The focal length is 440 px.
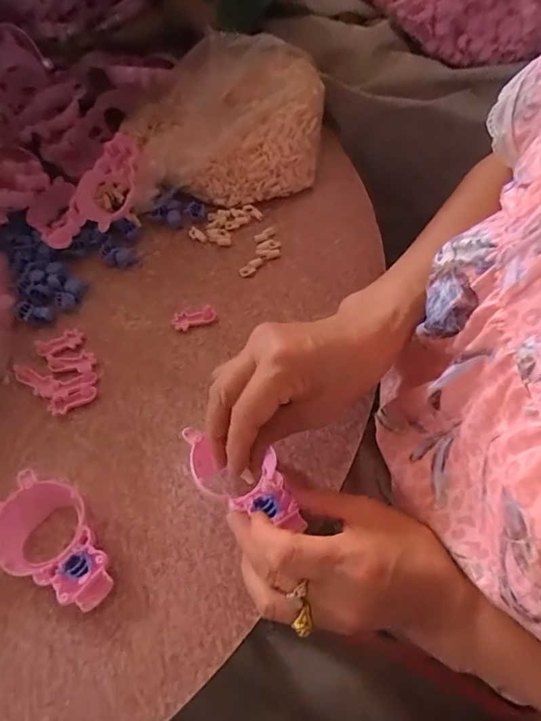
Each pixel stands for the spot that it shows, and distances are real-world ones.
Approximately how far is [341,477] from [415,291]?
145 millimetres

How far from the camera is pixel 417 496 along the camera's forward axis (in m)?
0.280

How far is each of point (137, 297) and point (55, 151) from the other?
0.246 meters

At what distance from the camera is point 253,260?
43.7 cm

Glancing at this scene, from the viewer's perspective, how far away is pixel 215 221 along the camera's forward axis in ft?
1.549

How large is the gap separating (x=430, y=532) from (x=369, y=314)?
139 millimetres

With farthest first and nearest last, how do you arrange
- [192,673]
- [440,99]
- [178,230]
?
[440,99]
[178,230]
[192,673]

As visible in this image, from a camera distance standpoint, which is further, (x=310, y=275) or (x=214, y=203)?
(x=214, y=203)

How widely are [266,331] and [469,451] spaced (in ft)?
0.454

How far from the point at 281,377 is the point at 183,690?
20.2cm

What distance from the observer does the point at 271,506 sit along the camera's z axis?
29.5cm

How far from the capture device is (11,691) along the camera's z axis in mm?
274

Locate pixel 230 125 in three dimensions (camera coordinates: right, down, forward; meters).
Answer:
(-0.041, -0.243, 0.453)

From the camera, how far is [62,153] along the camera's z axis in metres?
0.528

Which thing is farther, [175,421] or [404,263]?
[175,421]

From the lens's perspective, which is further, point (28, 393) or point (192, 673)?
point (28, 393)

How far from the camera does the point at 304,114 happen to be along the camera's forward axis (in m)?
0.470

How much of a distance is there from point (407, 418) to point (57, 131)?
54.9 cm

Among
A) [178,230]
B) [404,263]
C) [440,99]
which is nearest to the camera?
[404,263]

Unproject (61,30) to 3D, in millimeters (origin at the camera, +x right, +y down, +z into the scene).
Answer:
(-283, -447, 594)

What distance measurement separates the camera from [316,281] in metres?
0.424

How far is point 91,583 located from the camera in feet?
0.933

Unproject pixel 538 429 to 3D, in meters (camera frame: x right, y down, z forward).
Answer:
(0.119, 0.031, 0.195)
